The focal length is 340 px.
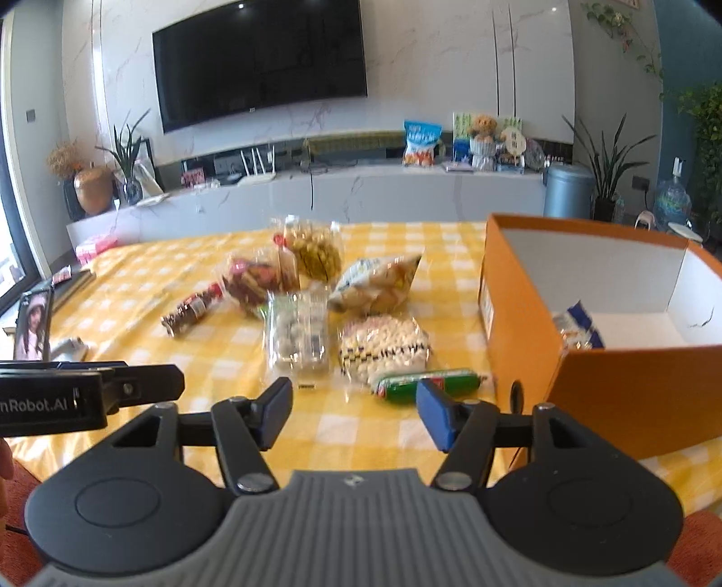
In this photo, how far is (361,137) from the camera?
1638 millimetres

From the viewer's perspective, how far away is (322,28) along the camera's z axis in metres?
1.230

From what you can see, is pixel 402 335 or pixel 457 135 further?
pixel 457 135

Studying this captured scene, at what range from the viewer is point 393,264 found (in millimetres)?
335

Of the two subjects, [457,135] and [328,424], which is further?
[457,135]

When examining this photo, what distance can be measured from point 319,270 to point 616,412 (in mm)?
339

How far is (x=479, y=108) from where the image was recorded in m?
1.464

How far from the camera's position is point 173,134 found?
1.657 metres

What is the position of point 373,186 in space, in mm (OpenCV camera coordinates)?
(86, -557, 1529)

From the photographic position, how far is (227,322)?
1.272ft

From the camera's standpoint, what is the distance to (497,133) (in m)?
1.480

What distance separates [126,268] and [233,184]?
1210 mm

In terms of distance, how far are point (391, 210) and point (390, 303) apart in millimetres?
1318

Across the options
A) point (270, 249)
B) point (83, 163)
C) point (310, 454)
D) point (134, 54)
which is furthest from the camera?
point (83, 163)

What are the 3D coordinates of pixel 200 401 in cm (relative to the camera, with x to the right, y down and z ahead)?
(-14.2, 8.9, 28.0)

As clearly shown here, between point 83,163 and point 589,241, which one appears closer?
point 589,241

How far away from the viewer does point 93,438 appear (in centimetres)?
23.7

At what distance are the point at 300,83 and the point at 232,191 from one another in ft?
2.145

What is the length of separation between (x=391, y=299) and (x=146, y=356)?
0.289m

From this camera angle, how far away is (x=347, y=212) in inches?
63.32

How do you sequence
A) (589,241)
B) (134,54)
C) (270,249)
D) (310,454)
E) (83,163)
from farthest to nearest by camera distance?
1. (83,163)
2. (134,54)
3. (270,249)
4. (589,241)
5. (310,454)

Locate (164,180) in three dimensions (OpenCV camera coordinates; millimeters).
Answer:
(-1245, -809, 1855)

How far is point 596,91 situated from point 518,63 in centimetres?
51.7
